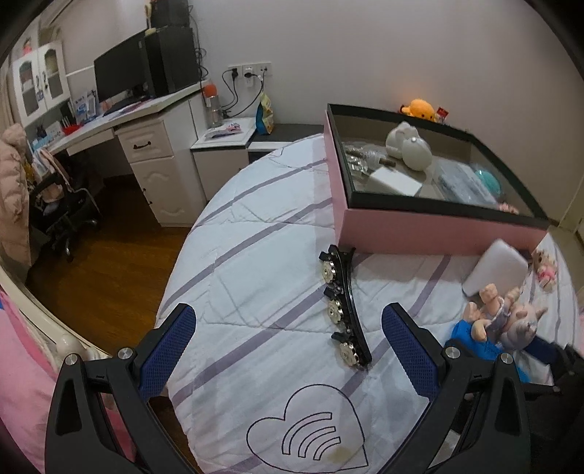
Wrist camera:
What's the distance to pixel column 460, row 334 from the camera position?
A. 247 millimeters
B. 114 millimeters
B.

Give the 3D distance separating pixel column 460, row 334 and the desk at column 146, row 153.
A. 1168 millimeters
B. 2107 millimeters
A.

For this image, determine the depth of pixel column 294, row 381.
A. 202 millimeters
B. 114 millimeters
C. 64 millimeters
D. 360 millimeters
B.

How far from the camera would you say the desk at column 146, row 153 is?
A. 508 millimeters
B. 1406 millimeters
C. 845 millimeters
C.

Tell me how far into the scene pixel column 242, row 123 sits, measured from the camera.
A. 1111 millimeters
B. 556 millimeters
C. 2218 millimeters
A.

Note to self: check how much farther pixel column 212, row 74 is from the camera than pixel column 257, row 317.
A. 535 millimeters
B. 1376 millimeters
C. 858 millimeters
C.

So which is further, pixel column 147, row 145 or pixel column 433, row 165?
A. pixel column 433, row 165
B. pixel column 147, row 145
B.

